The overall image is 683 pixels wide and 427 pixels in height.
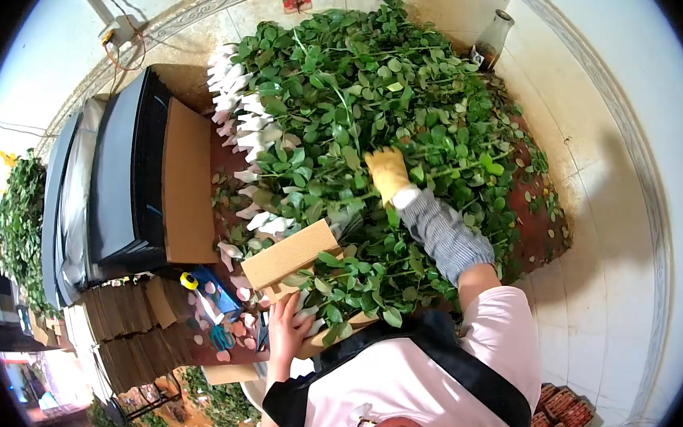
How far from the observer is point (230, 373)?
2.176 ft

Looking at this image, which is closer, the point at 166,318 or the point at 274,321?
the point at 274,321

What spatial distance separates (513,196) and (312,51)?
0.79 m

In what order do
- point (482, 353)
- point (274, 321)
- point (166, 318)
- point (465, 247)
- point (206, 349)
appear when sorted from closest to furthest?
point (482, 353), point (465, 247), point (274, 321), point (166, 318), point (206, 349)

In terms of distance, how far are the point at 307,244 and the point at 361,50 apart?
1.789ft

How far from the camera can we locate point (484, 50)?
750mm

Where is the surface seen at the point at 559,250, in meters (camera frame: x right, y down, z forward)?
(0.870, 0.146, 0.681)

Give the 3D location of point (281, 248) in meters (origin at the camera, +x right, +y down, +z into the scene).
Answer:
(-0.126, 0.074, 0.503)

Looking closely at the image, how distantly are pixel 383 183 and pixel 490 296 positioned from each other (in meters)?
0.33

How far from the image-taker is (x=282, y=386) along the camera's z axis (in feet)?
0.95

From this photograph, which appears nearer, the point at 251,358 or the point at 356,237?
the point at 356,237

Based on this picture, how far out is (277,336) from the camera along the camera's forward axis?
1.483ft

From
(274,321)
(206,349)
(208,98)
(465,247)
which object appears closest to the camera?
(465,247)

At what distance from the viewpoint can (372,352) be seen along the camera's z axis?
0.29m

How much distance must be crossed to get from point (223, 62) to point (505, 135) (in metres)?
1.01

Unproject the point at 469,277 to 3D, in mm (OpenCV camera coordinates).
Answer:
(217, 109, 367)

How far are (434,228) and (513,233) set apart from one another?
0.45 meters

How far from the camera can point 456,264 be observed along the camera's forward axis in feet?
1.38

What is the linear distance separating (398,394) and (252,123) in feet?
2.04

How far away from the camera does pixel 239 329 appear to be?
0.65m

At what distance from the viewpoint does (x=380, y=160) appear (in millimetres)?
561

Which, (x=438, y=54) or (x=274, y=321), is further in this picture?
(x=438, y=54)

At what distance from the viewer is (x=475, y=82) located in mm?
657
